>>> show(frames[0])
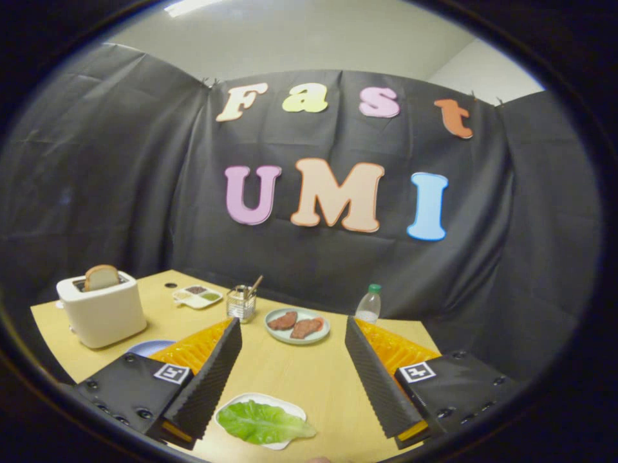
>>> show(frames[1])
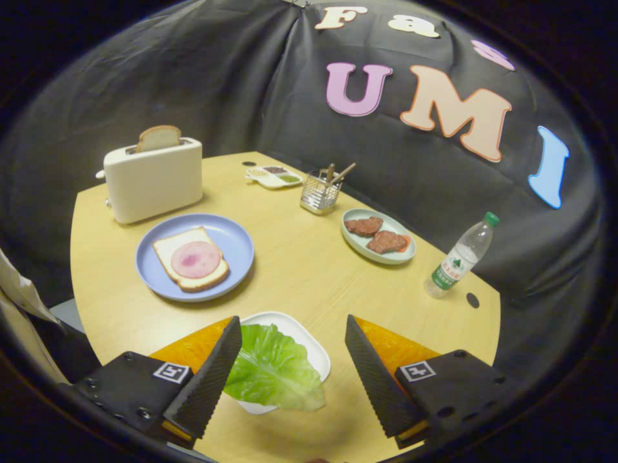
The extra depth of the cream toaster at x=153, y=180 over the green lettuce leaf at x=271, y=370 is 13 cm.
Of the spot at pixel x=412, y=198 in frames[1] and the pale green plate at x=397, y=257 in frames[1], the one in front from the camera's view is the pale green plate at x=397, y=257 in frames[1].
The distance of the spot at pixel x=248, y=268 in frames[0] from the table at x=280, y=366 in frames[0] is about 62 cm.
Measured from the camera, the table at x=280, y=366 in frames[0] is 40 cm away.
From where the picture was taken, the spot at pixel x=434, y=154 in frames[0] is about 74 cm away.
